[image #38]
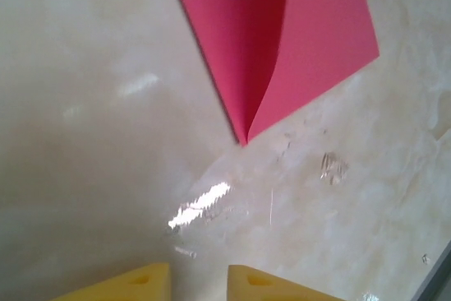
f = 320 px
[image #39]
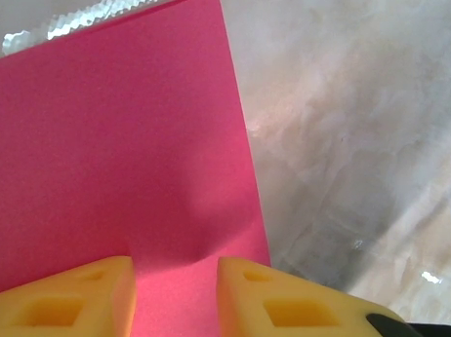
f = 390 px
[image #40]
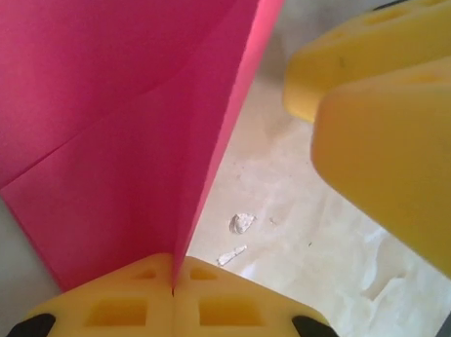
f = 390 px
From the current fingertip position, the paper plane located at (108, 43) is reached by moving 15 mm to the left, 53 mm up and 16 mm forward.
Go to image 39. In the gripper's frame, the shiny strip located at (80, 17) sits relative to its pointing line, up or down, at 60 mm up.
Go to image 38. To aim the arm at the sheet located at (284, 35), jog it 32 mm to the right and 61 mm up.
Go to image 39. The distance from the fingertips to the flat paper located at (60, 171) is 39 mm.
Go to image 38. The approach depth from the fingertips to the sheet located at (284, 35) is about 62 mm.
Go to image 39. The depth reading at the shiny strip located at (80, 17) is 72 mm.
